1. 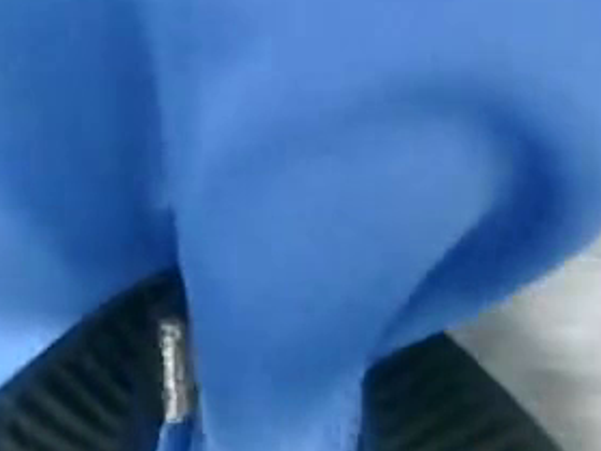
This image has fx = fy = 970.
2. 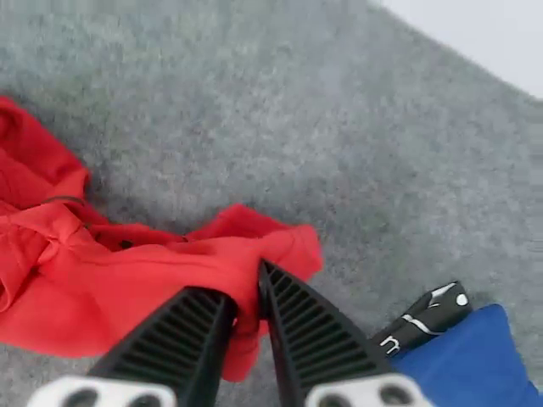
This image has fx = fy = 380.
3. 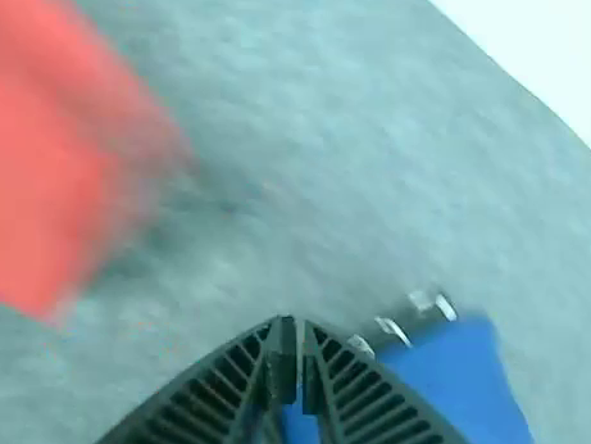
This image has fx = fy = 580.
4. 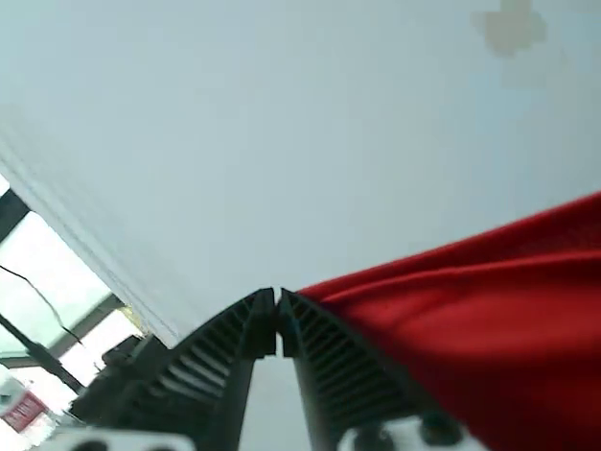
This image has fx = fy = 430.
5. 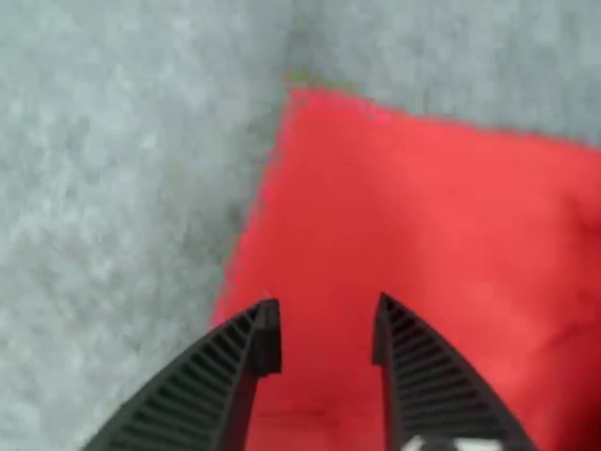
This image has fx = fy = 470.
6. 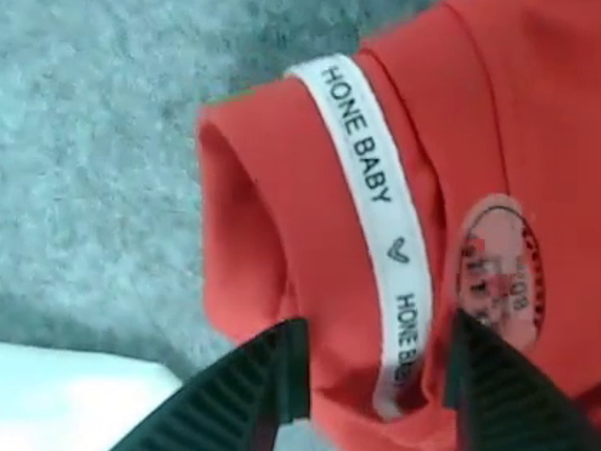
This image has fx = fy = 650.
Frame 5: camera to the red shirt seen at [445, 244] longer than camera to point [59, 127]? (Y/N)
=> N
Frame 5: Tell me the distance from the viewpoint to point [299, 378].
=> The z-distance from the camera to point [299, 378] is 14.2 cm.
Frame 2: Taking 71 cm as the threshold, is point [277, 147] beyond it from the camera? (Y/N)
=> N
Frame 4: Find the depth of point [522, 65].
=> The distance between the lens and point [522, 65] is 48.4 cm.
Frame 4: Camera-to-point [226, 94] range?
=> In camera coordinates, point [226, 94] has a depth of 51.3 cm.
